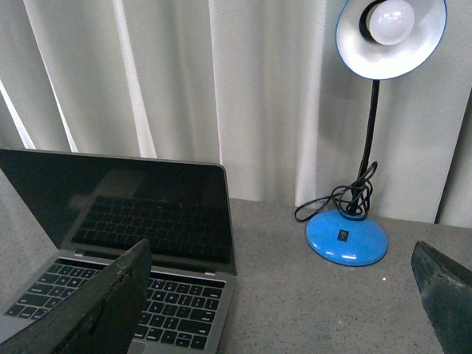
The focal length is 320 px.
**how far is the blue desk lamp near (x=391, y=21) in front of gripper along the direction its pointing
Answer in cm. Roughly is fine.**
32

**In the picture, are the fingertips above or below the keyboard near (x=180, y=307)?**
Above.

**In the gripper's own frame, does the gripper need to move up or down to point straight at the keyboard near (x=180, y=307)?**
down

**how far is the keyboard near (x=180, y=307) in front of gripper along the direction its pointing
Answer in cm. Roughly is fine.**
21

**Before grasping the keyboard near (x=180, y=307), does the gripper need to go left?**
Yes.

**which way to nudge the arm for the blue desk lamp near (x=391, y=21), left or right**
right

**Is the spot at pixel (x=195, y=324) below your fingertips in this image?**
Yes.

